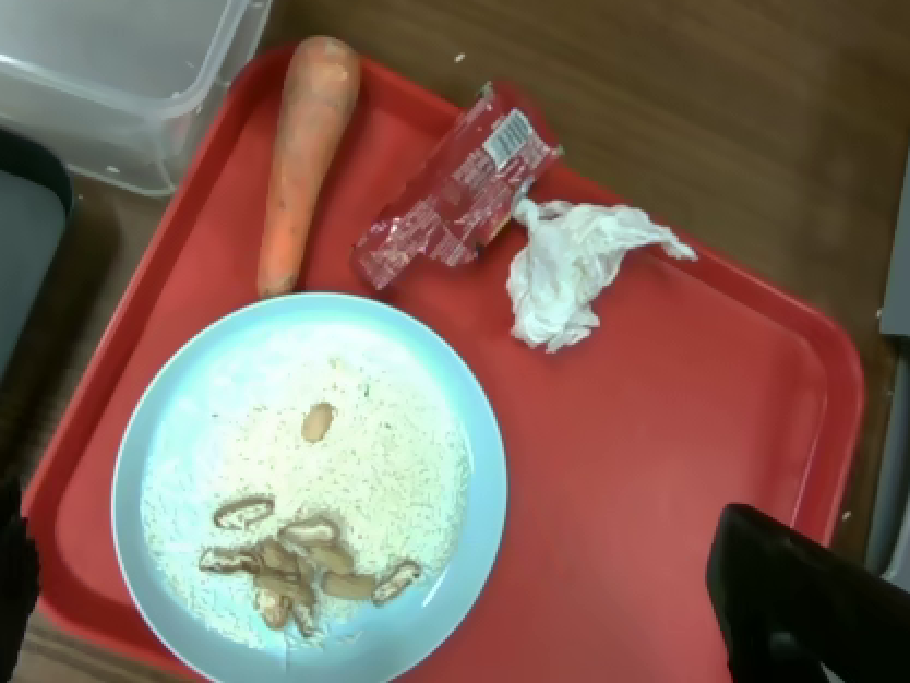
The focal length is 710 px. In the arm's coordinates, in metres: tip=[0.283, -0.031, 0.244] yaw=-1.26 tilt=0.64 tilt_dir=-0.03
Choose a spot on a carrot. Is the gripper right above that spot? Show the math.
Carrot: at (302, 160)
Going straight down, the gripper lands at: (239, 434)
Gap right in the image ~ 0.024 m
Gap up in the image ~ 0.129 m
Image right, in the arm's axes = (cos(yaw), sin(yaw)) = (cos(-1.26), sin(-1.26)) = (0.306, -0.952)
Image up, in the arm's axes = (-sin(yaw), cos(yaw)) = (0.952, 0.306)
Move = gap right * image right + gap up * image up = 0.024 * (0.306, -0.952) + 0.129 * (0.952, 0.306) = (0.130, 0.017) m
Goal = tip + move = (0.283, -0.031) + (0.130, 0.017) = (0.413, -0.014) m
Length of the move = sqrt(0.130**2 + 0.017**2) = 0.131 m
Lined up (within 0.02 m)? 0.131 >= 0.02, so no
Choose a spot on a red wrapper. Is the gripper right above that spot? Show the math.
Red wrapper: at (455, 217)
Going straight down, the gripper lands at: (239, 434)
Gap right in the image ~ 0.102 m
Gap up in the image ~ 0.108 m
Image right, in the arm's axes = (cos(yaw), sin(yaw)) = (cos(-1.26), sin(-1.26)) = (0.306, -0.952)
Image up, in the arm's axes = (-sin(yaw), cos(yaw)) = (0.952, 0.306)
Move = gap right * image right + gap up * image up = 0.102 * (0.306, -0.952) + 0.108 * (0.952, 0.306) = (0.134, -0.064) m
Goal = tip + move = (0.283, -0.031) + (0.134, -0.064) = (0.417, -0.095) m
Length of the move = sqrt(0.134**2 + (-0.064)**2) = 0.148 m
Lined up (within 0.02 m)? 0.148 >= 0.02, so no
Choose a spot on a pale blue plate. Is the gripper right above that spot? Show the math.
Pale blue plate: at (306, 483)
Going straight down, the gripper lands at: (239, 434)
Gap right in the image ~ 0.033 m
Gap up in the image ~ -0.023 m
Image right, in the arm's axes = (cos(yaw), sin(yaw)) = (cos(-1.26), sin(-1.26)) = (0.306, -0.952)
Image up, in the arm's axes = (-sin(yaw), cos(yaw)) = (0.952, 0.306)
Move = gap right * image right + gap up * image up = 0.033 * (0.306, -0.952) + (-0.023) * (0.952, 0.306) = (-0.012, -0.038) m
Goal = tip + move = (0.283, -0.031) + (-0.012, -0.038) = (0.271, -0.069) m
Length of the move = sqrt((-0.012)**2 + (-0.038)**2) = 0.040 m
Lined up (within 0.02 m)? 0.040 >= 0.02, so no
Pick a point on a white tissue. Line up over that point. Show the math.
White tissue: at (572, 265)
Going straight down, the gripper lands at: (239, 434)
Gap right in the image ~ 0.162 m
Gap up in the image ~ 0.086 m
Image right, in the arm's axes = (cos(yaw), sin(yaw)) = (cos(-1.26), sin(-1.26)) = (0.306, -0.952)
Image up, in the arm's axes = (-sin(yaw), cos(yaw)) = (0.952, 0.306)
Move = gap right * image right + gap up * image up = 0.162 * (0.306, -0.952) + 0.086 * (0.952, 0.306) = (0.131, -0.128) m
Goal = tip + move = (0.283, -0.031) + (0.131, -0.128) = (0.414, -0.159) m
Length of the move = sqrt(0.131**2 + (-0.128)**2) = 0.183 m
Lined up to begin with (within 0.02 m)? 0.183 >= 0.02, so no
